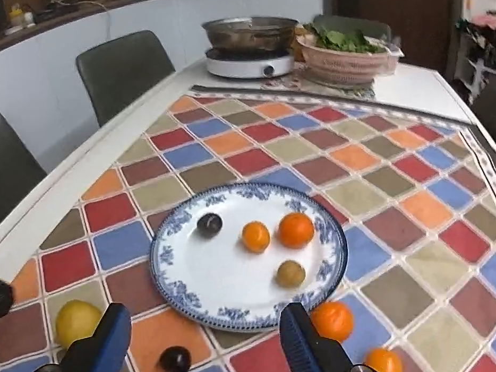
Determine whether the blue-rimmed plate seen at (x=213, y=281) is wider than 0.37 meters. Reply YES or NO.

NO

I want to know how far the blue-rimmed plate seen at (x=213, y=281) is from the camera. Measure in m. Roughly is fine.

0.33

